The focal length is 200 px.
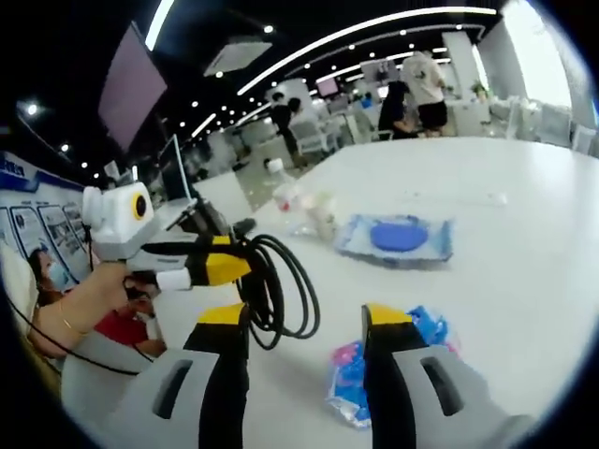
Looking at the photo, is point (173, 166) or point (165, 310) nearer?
point (165, 310)

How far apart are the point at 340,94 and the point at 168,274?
3631 millimetres

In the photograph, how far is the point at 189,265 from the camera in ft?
0.533

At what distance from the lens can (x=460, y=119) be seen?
1812mm

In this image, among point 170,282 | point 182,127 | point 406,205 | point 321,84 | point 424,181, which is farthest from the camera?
point 182,127

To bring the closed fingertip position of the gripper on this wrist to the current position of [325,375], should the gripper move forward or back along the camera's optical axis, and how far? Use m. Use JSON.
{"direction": "forward", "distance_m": 0.048}

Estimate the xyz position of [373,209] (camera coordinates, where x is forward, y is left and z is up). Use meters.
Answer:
(0.438, -0.161, 0.027)

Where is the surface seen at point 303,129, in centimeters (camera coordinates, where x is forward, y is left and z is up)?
(266.9, 0.2, 132.4)

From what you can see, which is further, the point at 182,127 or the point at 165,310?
the point at 182,127

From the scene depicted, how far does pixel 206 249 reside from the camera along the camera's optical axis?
0.194m

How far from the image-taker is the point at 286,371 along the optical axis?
193 mm

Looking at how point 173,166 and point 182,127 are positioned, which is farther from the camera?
point 182,127

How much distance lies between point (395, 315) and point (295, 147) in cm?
343.5

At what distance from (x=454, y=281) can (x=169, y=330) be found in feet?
1.733

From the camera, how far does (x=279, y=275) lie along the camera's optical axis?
362 millimetres

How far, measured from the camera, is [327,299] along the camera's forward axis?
27.6 cm

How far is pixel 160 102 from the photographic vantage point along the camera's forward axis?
41.9cm

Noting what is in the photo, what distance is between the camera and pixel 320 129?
8.753 ft

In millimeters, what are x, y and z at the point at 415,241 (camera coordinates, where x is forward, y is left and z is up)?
(286, -181, -34)

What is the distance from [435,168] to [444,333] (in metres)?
0.517

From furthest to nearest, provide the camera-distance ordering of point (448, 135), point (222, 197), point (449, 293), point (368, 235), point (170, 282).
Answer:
point (448, 135) > point (222, 197) > point (368, 235) > point (449, 293) > point (170, 282)

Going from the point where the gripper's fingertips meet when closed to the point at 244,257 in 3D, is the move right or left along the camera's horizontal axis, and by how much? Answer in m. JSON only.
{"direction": "left", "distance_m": 0.069}

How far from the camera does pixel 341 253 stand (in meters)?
0.352

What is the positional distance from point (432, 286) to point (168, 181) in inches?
36.38

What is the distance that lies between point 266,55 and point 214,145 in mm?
2701

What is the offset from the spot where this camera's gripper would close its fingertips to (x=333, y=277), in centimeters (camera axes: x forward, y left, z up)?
(18.3, -3.7, -3.6)

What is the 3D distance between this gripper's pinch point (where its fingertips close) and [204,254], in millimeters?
129
